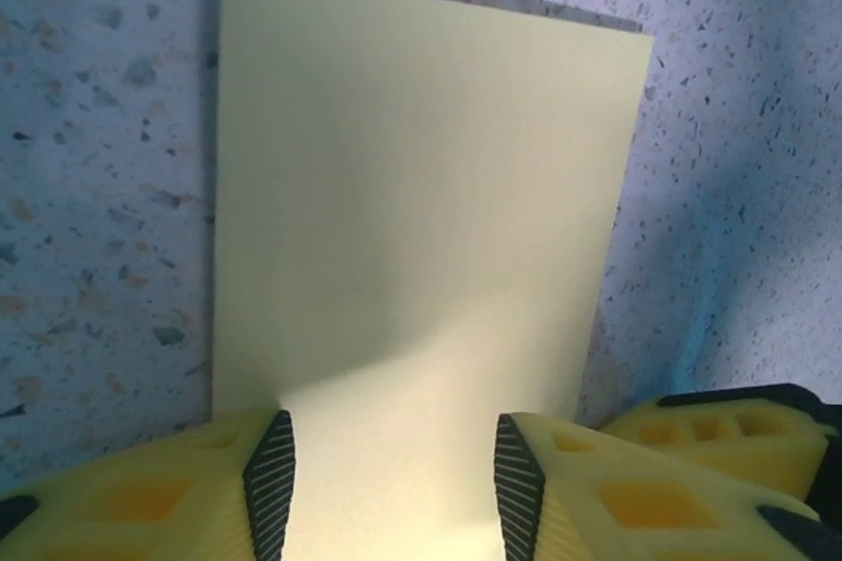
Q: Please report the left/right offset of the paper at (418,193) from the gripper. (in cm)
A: right by 0.4 centimeters
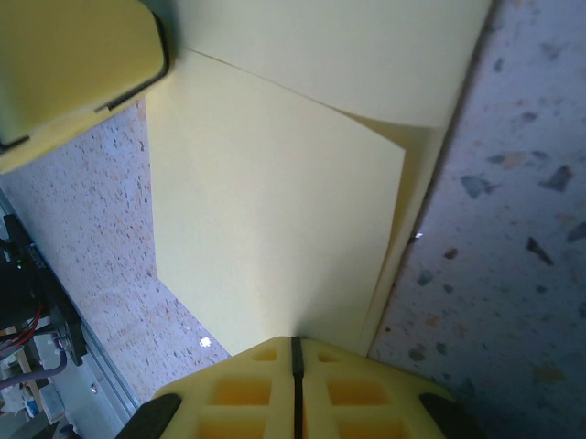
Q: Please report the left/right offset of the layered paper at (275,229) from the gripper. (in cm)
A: left by 0.6 centimeters
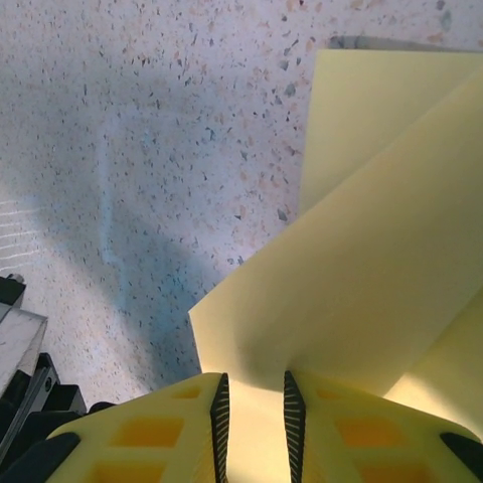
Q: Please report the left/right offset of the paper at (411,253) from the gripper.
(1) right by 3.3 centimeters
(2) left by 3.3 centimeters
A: (1)
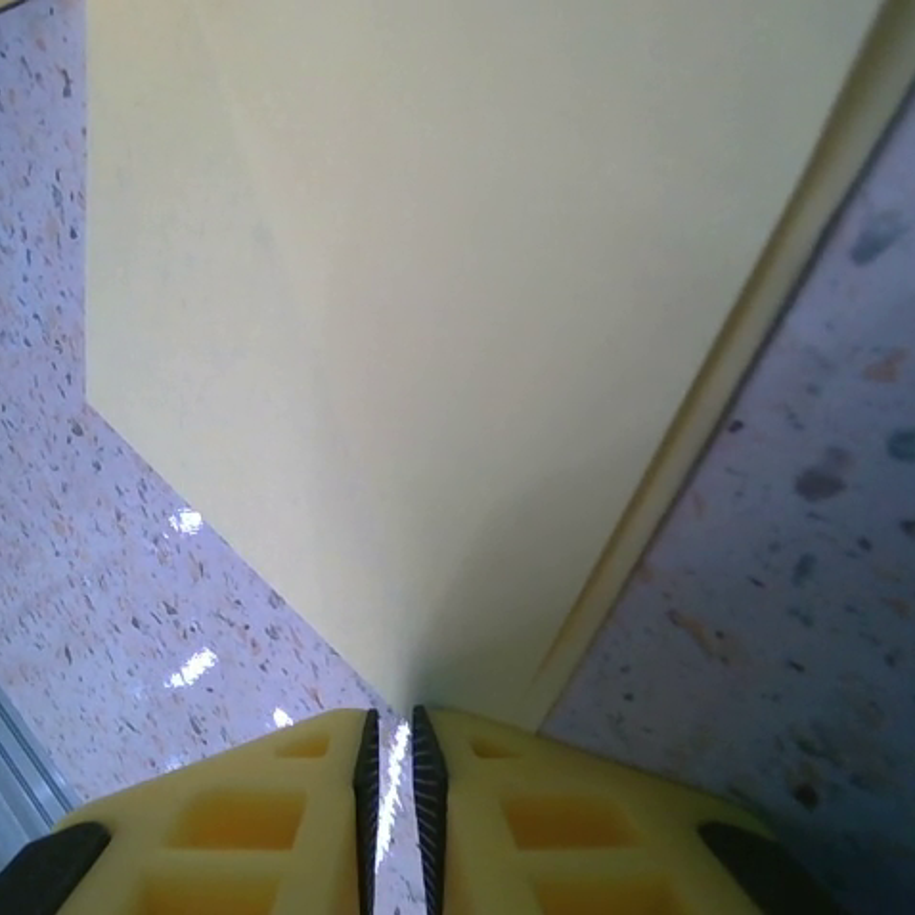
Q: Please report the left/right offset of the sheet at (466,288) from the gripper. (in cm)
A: right by 0.6 centimeters
